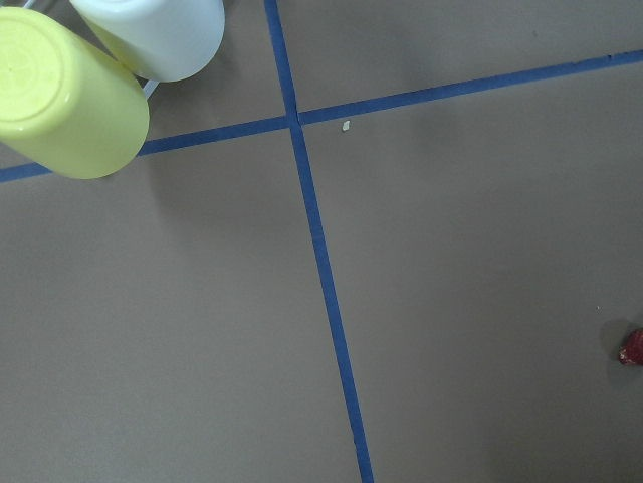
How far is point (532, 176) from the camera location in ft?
1.232

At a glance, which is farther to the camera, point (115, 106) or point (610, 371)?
point (610, 371)

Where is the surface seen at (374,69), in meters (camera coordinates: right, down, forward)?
(0.041, -0.135, 0.364)

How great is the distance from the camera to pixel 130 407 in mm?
357

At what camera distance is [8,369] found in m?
0.349

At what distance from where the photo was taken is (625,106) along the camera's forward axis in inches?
14.95

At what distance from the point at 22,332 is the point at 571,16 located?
493 mm

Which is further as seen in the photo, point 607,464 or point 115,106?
point 607,464

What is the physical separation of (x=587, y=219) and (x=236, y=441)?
0.332m

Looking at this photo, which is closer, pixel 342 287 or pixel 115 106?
pixel 115 106

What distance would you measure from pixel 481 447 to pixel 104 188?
0.359 metres

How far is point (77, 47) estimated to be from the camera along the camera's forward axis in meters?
0.205

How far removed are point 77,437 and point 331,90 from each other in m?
0.329

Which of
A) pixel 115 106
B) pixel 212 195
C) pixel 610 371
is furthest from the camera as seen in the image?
pixel 610 371

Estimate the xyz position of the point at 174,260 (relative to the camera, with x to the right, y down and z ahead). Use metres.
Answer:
(-0.112, 0.012, 0.356)

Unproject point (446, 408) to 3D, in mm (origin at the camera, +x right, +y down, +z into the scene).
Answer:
(100, 132, 376)

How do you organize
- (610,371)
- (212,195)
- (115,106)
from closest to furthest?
(115,106) → (212,195) → (610,371)

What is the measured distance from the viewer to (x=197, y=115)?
0.355 metres

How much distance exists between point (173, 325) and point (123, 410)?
2.95 inches

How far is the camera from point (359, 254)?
36.7cm

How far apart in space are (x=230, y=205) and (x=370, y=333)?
0.148 metres

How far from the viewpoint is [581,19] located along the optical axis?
0.375m

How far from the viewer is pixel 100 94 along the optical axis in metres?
0.220
